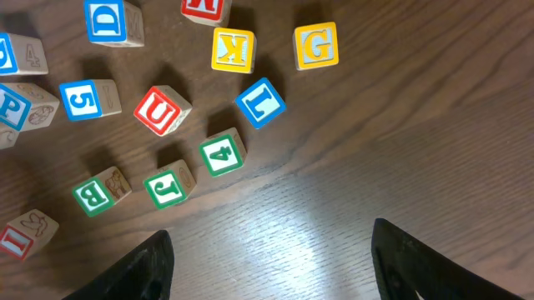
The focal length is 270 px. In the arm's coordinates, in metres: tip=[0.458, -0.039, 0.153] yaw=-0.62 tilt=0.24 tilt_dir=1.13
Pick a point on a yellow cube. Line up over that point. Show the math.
Yellow cube: at (314, 37)
Where the gripper would land: (272, 153)
Error right in the image ≈ 0.030 m
Error up in the image ≈ 0.096 m
Image right, in the arm's axes = (cos(yaw), sin(yaw)) = (cos(-0.62), sin(-0.62)) = (0.814, -0.581)
Image up, in the arm's axes = (-sin(yaw), cos(yaw)) = (0.581, 0.814)
Move = error right × image right + error up × image up = 0.030 × (0.814, -0.581) + 0.096 × (0.581, 0.814) = (0.080, 0.061) m
Target = tip + move = (0.458, -0.039) + (0.080, 0.061) = (0.538, 0.022) m
Length of the move = √(0.080² + 0.061²) = 0.101 m
Lined up before moving (within 0.02 m)? 0.101 ≥ 0.02, so no
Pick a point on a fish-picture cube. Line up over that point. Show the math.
Fish-picture cube: at (223, 152)
Where the gripper would land: (272, 153)
Error right in the image ≈ -0.040 m
Error up in the image ≈ 0.007 m
Image right, in the arm's axes = (cos(yaw), sin(yaw)) = (cos(-0.62), sin(-0.62)) = (0.814, -0.581)
Image up, in the arm's axes = (-sin(yaw), cos(yaw)) = (0.581, 0.814)
Move = error right × image right + error up × image up = -0.040 × (0.814, -0.581) + 0.007 × (0.581, 0.814) = (-0.028, 0.029) m
Target = tip + move = (0.458, -0.039) + (-0.028, 0.029) = (0.430, -0.010) m
Length of the move = √((-0.028)² + 0.029²) = 0.040 m
Lined up before moving (within 0.02 m)? 0.040 ≥ 0.02, so no
